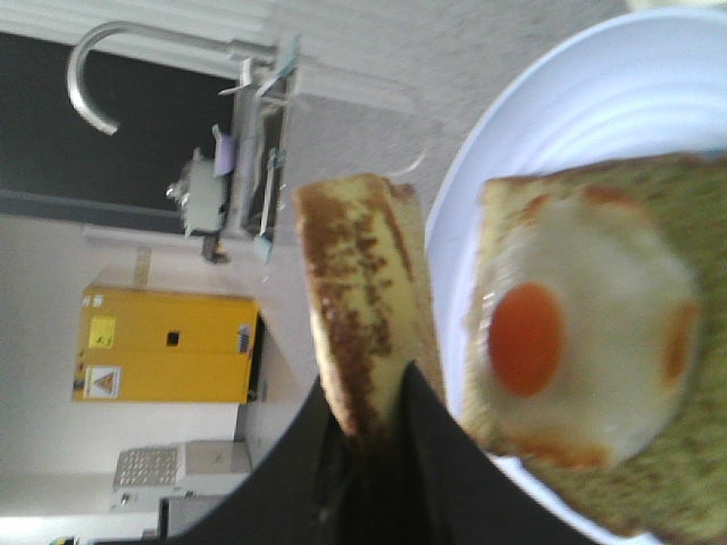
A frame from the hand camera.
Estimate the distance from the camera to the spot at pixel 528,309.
0.187 meters.
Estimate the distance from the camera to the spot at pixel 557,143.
0.243 meters.
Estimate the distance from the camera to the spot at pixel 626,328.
0.150 meters.
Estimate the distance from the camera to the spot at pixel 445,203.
0.267 meters.
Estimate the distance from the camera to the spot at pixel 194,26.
1.459 meters.
